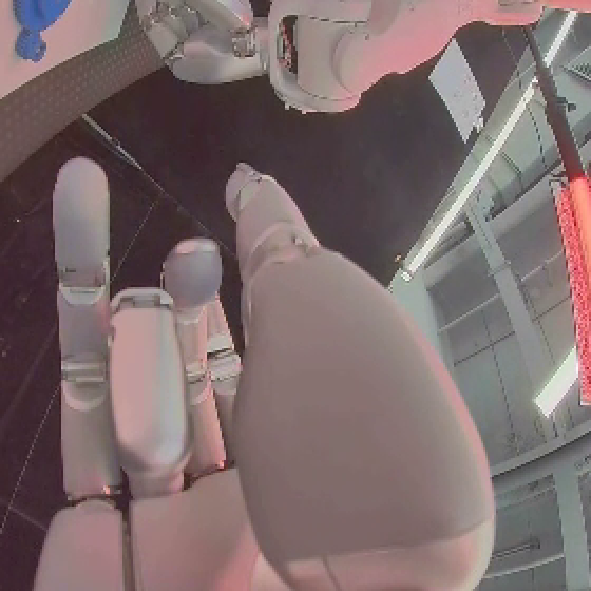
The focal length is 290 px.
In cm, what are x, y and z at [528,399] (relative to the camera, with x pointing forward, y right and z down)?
(197.5, 205.6, 72.9)

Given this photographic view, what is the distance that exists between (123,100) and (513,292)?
8.846ft

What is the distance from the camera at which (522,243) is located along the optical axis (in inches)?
94.88

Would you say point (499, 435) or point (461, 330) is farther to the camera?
point (461, 330)

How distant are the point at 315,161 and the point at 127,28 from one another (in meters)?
0.787

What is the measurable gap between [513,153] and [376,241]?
2.637 meters

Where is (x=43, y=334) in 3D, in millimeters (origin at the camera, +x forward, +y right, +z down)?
(545, -635, 81)

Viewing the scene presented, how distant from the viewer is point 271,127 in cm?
91.6

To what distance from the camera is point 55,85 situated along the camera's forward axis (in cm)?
20.8

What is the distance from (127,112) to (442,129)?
1.215 metres

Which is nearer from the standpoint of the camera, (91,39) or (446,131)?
(91,39)

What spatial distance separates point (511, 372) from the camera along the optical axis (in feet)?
7.163

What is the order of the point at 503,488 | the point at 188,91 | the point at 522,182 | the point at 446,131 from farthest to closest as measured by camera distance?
the point at 522,182, the point at 503,488, the point at 446,131, the point at 188,91

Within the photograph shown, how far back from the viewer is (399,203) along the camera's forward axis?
1140 millimetres

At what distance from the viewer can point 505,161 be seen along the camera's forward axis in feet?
8.228

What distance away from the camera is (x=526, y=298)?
224.0 centimetres

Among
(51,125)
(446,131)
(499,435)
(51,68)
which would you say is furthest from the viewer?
(499,435)

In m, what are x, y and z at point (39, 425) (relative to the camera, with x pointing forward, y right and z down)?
(0.485, -0.611, 0.253)

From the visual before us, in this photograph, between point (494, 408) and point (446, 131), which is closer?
point (446, 131)

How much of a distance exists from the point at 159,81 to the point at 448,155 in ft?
3.834

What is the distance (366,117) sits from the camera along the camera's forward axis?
3.199ft

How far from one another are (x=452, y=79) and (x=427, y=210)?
0.480m

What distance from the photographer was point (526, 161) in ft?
8.106
